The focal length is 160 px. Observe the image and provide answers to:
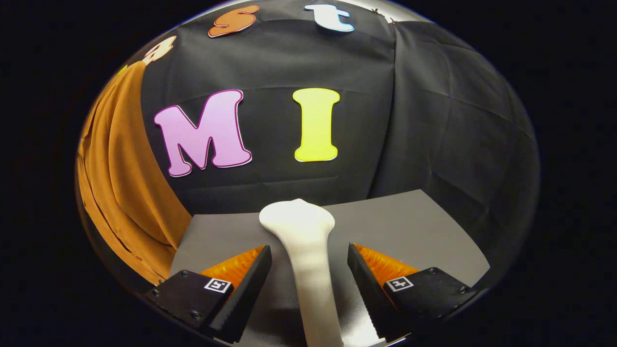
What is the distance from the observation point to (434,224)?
0.21m

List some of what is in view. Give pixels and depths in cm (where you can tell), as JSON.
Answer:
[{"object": "grey table", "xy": [425, 228], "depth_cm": 20.8}, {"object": "orange garment", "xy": [121, 179]}, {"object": "white garment steamer", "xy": [307, 253], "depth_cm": 16.0}]

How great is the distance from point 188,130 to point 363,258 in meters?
0.64

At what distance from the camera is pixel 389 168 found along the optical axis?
0.79 m

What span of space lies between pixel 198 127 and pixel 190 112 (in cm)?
7.9

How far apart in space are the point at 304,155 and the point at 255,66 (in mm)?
447

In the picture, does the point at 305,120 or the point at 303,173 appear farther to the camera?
the point at 303,173

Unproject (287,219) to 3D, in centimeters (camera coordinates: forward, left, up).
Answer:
(21.0, 2.8, -7.2)

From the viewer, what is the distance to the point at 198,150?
1.593ft

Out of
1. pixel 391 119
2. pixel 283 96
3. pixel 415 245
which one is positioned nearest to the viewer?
pixel 415 245

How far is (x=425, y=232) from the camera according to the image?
0.20 metres

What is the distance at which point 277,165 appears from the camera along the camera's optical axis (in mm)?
619

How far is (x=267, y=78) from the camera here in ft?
1.47

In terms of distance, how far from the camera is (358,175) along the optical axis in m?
0.79

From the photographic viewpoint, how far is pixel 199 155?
1.622 feet

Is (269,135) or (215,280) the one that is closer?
(215,280)

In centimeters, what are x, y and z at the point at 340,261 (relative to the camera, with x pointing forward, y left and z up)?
(17.9, -4.3, -13.3)

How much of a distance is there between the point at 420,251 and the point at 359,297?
0.12 metres
